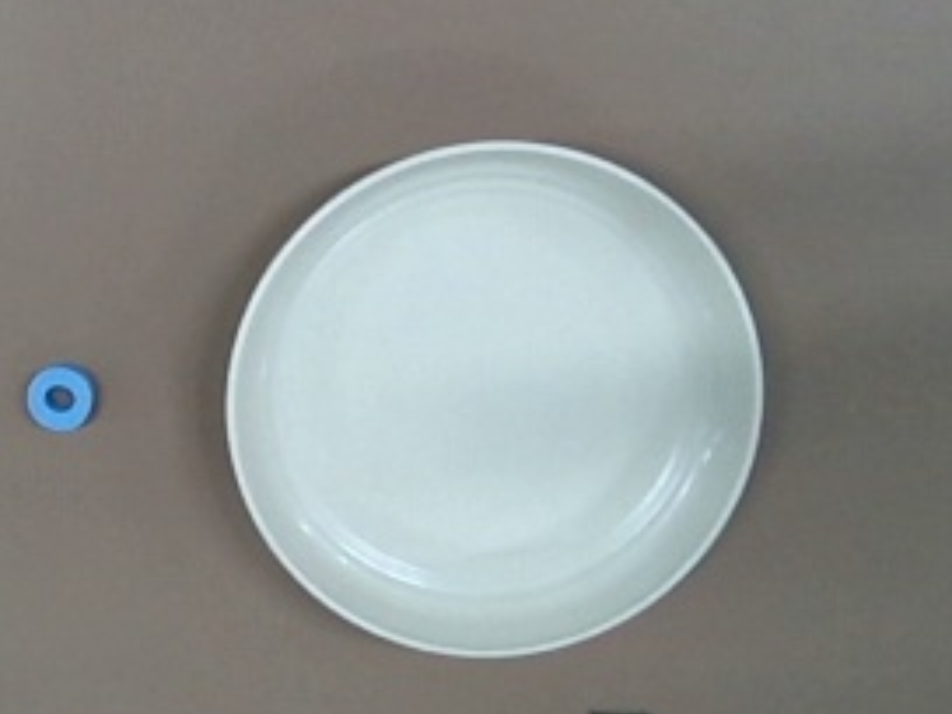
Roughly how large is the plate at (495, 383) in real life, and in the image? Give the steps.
Actual size: about 19.7 cm
Edges: (229, 400), (761, 400)
Size in the image = 761 - 229 = 532 px
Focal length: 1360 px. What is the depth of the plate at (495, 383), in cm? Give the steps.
Distance = focal length * actual size / size in the image = 1360 * 19.7 / 532 = 50.4 cm
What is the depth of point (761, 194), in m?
0.51
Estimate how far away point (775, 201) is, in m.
0.51
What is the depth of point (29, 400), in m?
0.52
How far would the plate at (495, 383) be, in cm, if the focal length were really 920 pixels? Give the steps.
Distance = focal length * actual size / size in the image = 920 * 19.7 / 532 = 34.1 cm
